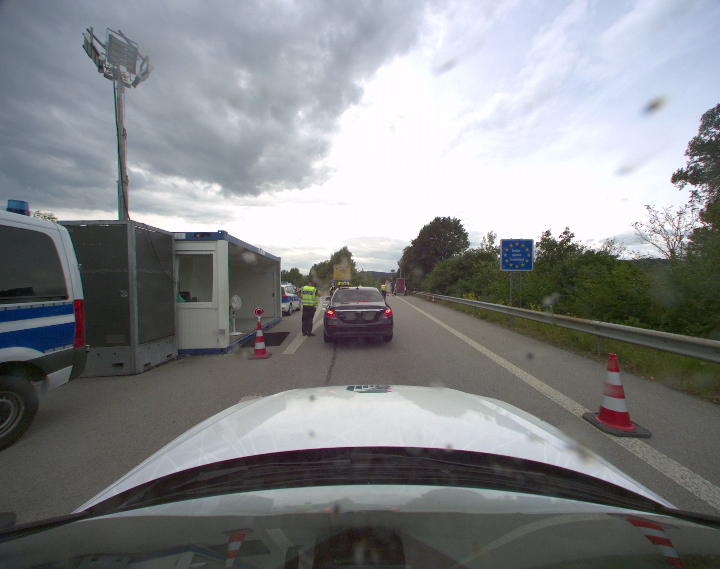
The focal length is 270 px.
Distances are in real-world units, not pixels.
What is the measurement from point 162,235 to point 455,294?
18.4m

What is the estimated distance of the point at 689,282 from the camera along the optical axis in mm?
6047

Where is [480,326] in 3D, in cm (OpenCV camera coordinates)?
(413, 155, 964)

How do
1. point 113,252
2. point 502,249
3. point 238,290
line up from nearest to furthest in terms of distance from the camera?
point 113,252
point 238,290
point 502,249

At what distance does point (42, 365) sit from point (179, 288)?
11.5 ft

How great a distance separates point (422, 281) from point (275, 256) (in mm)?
35039

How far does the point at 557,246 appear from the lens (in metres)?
13.2

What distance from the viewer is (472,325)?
32.4 feet

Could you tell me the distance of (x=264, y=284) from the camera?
12.1 metres

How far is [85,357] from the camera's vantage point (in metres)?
3.26

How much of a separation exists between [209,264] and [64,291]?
7613 millimetres

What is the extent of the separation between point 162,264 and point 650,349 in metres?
9.62

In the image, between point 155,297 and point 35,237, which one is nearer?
point 35,237

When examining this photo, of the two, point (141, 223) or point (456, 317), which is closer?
point (141, 223)

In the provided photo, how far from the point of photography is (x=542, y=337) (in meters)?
7.52

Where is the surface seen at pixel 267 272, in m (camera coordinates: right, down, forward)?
(-4.36, -0.44, 12.10)

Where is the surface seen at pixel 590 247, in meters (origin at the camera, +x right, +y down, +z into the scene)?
(11.64, -1.78, 13.91)

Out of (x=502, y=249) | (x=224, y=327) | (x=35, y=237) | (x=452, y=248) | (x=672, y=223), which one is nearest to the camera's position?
(x=35, y=237)

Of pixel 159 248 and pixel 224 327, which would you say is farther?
pixel 224 327

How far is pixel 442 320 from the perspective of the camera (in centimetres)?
1131

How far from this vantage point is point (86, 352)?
10.9 feet

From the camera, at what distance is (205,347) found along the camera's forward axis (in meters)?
6.17

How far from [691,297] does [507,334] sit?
12.9 feet
